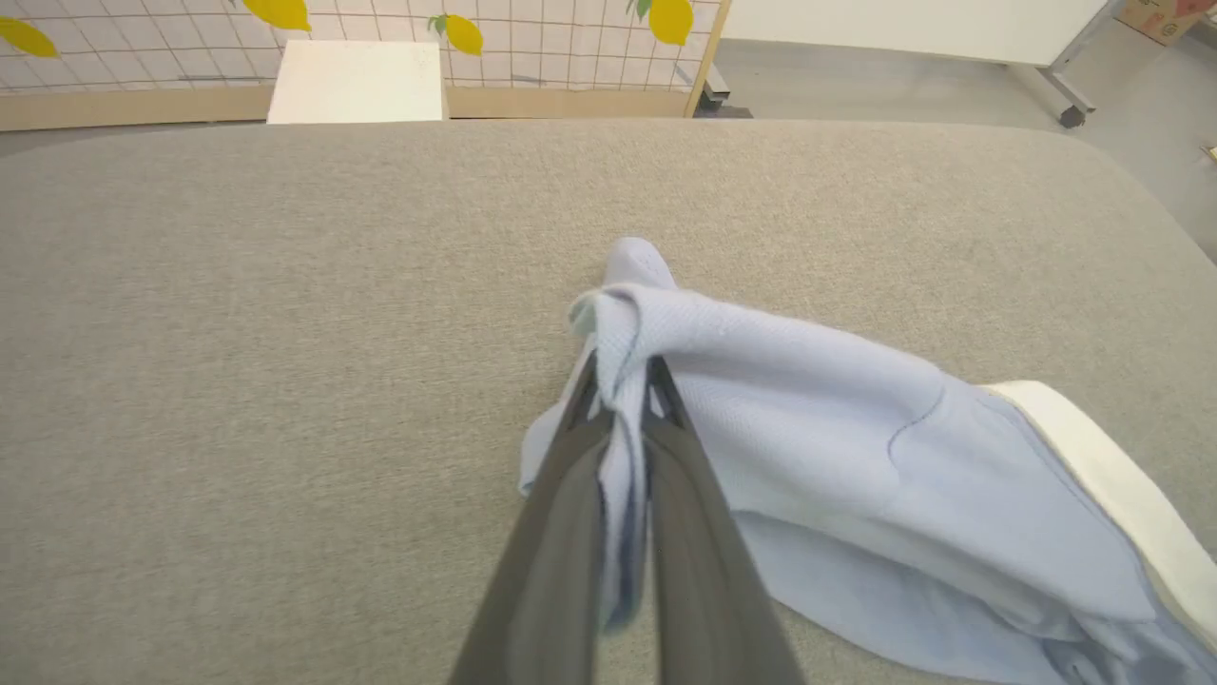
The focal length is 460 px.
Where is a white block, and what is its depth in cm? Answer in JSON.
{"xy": [357, 80], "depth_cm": 65.4}
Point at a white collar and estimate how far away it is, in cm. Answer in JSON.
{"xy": [1112, 485], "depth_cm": 18.2}
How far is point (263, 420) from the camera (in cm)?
20.2
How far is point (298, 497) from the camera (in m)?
0.19
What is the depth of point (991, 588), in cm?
18.0
